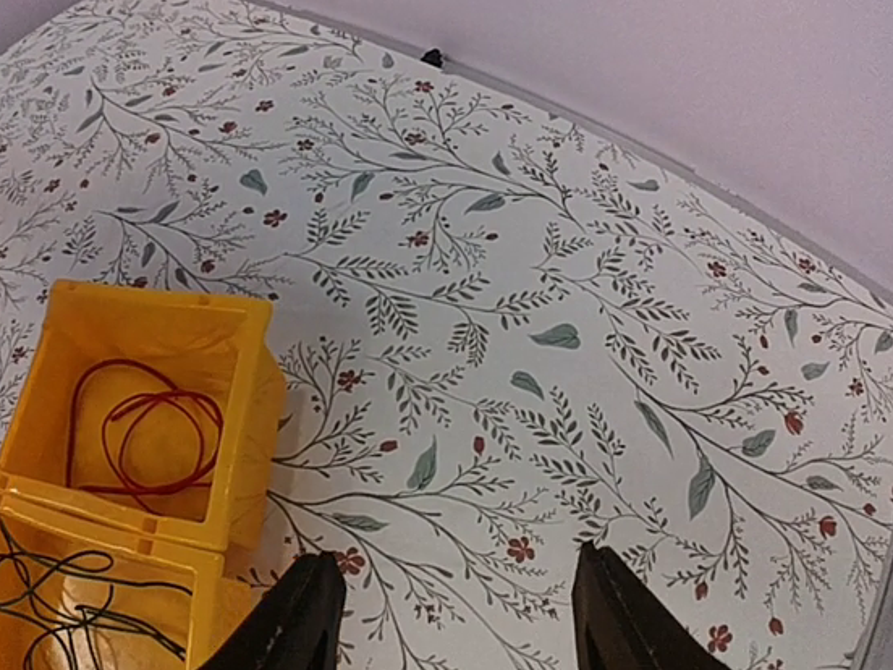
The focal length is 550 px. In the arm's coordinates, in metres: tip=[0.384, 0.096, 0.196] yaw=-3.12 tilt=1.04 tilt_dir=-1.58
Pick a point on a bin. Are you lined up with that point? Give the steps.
Bin: at (253, 395)
Where the gripper would land, going straight down: (432, 606)
Gap right in the picture: about -0.082 m
Gap up in the picture: about 0.085 m
Picture right, in the arm's axes = (cos(yaw), sin(yaw)) = (cos(-3.12), sin(-3.12)) = (-1.000, -0.022)
Picture up, in the arm's axes = (-sin(yaw), cos(yaw)) = (0.022, -1.000)
Move = gap right * picture right + gap up * picture up = -0.082 * (-1.000, -0.022) + 0.085 * (0.022, -1.000) = (0.084, -0.083) m
New position = tip + move = (0.384, 0.096) + (0.084, -0.083) = (0.468, 0.013) m
Distance to move = sqrt(0.084^2 + (-0.083)^2) = 0.118 m
Lined up (within 0.02 m)? 0.118 >= 0.02, so no
